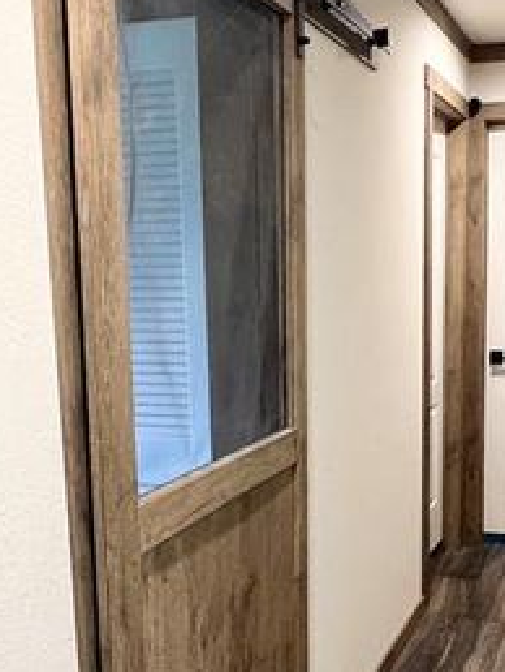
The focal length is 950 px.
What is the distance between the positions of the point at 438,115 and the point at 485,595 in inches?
82.5

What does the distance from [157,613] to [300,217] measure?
0.95m

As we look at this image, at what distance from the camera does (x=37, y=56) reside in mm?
1304

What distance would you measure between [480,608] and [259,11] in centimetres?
269

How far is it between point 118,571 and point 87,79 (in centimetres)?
69

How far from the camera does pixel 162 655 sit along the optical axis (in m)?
1.60

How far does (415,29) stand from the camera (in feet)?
11.4

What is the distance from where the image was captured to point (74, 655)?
1353mm

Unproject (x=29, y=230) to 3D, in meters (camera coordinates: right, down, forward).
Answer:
(-0.29, -0.13, 1.28)

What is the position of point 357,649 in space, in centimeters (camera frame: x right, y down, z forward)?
(33, 97, 284)

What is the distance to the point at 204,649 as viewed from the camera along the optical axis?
174 centimetres

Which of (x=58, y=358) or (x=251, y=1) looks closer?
(x=58, y=358)

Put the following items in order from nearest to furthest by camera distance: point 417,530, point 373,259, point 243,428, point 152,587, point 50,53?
point 50,53, point 152,587, point 243,428, point 373,259, point 417,530

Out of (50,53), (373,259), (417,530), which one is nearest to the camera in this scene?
(50,53)

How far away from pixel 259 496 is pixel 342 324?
2.60 ft

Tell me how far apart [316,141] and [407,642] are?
1.95 metres

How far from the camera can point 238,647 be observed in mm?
1888

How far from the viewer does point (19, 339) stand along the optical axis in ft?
4.12

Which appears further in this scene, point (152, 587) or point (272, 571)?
point (272, 571)

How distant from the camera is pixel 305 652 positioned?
2.27 meters

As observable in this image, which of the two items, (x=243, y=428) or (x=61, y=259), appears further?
(x=243, y=428)

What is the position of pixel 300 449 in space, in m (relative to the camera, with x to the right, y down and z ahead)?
(0.11, 0.27, 2.19)

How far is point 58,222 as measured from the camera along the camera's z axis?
4.37 feet
